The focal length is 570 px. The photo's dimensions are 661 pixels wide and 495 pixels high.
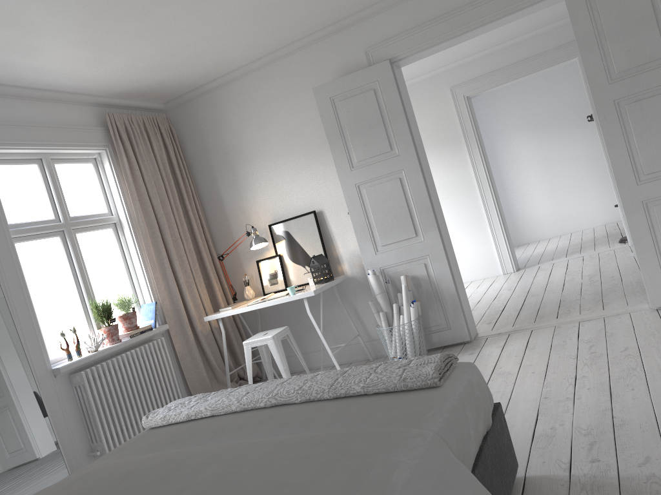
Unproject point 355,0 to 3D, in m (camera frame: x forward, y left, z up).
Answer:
(4.30, -0.19, 1.84)

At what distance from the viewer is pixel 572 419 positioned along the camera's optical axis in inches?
106

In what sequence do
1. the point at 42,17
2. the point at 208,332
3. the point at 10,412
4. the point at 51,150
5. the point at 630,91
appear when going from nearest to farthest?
the point at 42,17
the point at 10,412
the point at 630,91
the point at 51,150
the point at 208,332

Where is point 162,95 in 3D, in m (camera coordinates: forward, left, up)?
(5.18, 1.52, 1.36)

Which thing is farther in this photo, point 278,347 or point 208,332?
point 208,332

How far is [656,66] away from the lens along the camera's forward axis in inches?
149

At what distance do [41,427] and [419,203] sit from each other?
10.1 feet

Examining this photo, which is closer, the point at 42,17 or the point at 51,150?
the point at 42,17

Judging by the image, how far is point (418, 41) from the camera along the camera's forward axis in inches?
175

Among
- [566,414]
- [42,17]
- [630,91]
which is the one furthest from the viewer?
[630,91]

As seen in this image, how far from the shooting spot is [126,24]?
3.60 meters

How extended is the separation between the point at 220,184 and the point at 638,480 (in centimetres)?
422

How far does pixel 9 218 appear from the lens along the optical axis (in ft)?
13.0

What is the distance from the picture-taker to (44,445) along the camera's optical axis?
11.6ft

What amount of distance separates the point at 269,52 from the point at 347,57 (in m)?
0.69

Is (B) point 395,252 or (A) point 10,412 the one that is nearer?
(A) point 10,412

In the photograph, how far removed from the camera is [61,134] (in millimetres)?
4348

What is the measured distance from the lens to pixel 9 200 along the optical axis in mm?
3990

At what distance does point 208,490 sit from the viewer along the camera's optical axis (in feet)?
5.08

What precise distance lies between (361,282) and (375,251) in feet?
1.24

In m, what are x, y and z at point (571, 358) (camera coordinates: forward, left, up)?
(3.55, -1.50, -0.70)

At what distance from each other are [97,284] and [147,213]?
728mm

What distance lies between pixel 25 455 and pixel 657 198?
172 inches
